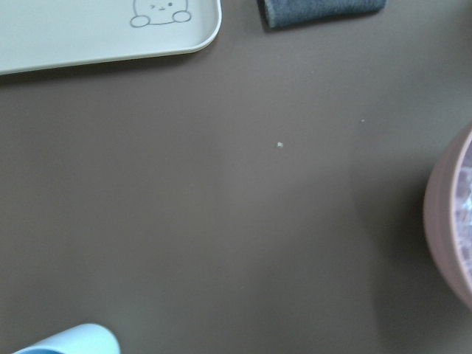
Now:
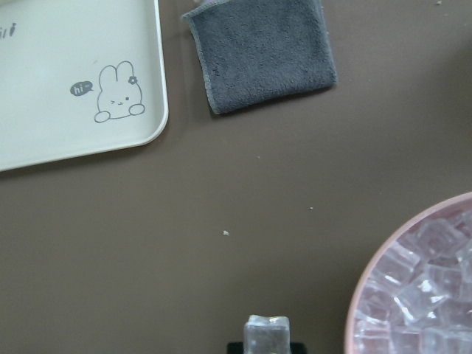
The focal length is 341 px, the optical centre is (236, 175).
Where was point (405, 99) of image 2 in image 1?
[442, 27]
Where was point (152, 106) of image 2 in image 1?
[200, 14]
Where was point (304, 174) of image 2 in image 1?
[356, 89]
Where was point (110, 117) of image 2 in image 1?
[149, 22]
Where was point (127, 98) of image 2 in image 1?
[170, 4]
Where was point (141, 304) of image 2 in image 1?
[191, 217]
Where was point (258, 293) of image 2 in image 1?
[314, 199]
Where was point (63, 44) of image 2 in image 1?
out of view
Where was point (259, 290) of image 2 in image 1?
[315, 197]
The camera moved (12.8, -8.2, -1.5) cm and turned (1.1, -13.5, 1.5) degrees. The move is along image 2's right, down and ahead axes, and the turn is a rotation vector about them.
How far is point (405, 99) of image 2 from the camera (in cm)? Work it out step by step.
Same point in image 1: (442, 27)
Lens distortion: small
Without the rotation = (442, 27) rotated by (-1.1, 13.5, -1.5) degrees = (565, -1)
Disparity in x = 565 − 405 = 160 px
Pixels from centre = 565 − 236 = 329 px
Depth = (focal length × move right − pixels from centre × move ahead) ÷ disparity = (341 × 12.8 − 329 × (-1.5)) ÷ 160 = (4364.8 − (-493.5)) ÷ 160 = 4858.3 ÷ 160 = 30.4 cm
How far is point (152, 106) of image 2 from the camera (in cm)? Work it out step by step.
Same point in image 1: (200, 14)
Lens distortion: small
Without the rotation = (200, 14) rotated by (-1.1, 13.5, -1.5) degrees = (277, 22)
Disparity in x = 277 − 152 = 125 px
Pixels from centre = 277 − 236 = 41 px
Depth = (focal length × move right − pixels from centre × move ahead) ÷ disparity = (341 × 12.8 − 41 × (-1.5)) ÷ 125 = (4364.8 − (-61.5)) ÷ 125 = 4426.3 ÷ 125 = 35.4 cm
